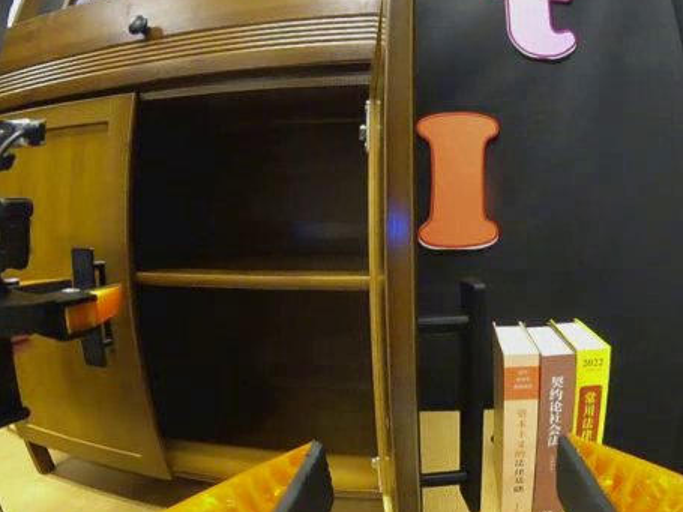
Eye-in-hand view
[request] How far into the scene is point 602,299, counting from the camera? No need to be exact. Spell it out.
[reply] Nine hundred forty-one millimetres
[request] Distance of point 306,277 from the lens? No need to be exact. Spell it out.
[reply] Five hundred two millimetres
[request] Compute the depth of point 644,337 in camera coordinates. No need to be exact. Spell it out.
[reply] Nine hundred fourteen millimetres
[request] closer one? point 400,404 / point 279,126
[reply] Point 400,404
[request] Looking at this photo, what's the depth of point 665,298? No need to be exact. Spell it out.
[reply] Eight hundred ninety-four millimetres
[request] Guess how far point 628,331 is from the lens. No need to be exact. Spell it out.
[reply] Nine hundred twenty-six millimetres
